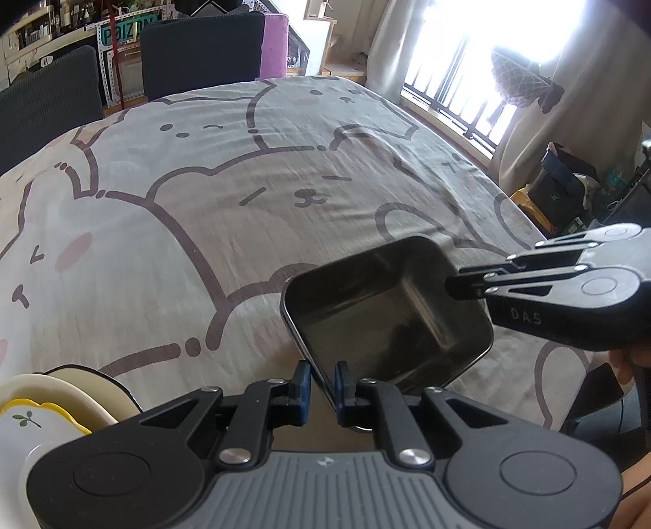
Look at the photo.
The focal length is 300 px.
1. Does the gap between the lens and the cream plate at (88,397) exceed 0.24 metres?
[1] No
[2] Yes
1
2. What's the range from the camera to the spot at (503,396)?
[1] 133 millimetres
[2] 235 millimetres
2
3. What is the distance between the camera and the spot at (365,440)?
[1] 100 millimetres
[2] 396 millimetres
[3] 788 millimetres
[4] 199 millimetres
4
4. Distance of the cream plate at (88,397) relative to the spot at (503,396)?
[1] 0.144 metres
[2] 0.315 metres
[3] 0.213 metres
2
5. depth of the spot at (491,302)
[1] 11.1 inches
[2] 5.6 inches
2
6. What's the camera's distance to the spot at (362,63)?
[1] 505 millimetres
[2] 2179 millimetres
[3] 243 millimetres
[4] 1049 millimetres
2
